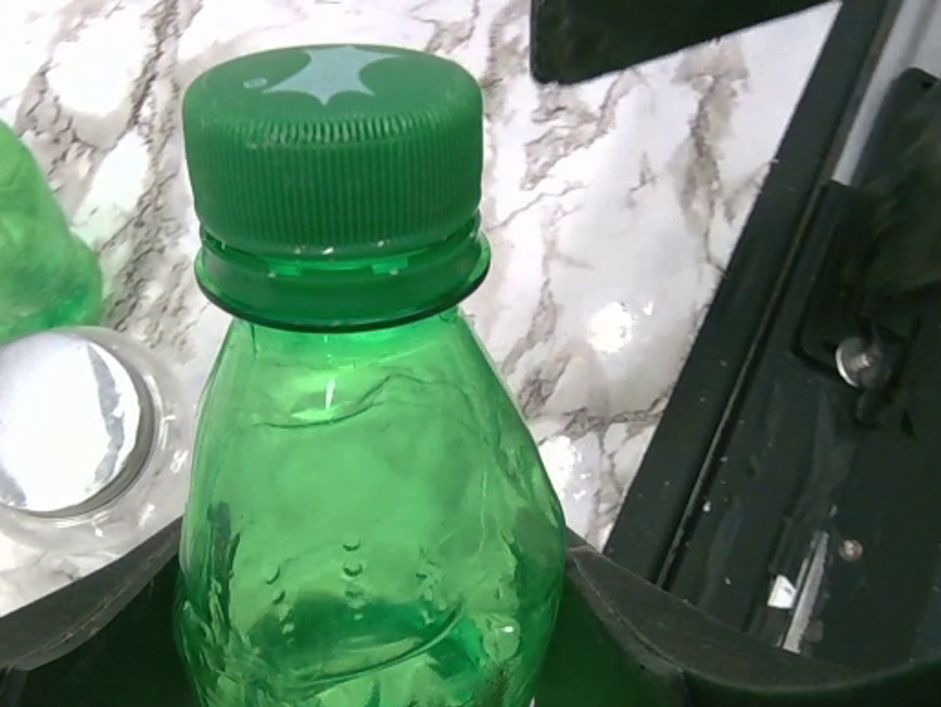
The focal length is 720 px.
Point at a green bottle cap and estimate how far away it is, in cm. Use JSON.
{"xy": [334, 156], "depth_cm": 5.9}
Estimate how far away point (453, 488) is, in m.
0.084
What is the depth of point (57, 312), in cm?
29.1
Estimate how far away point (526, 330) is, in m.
0.358
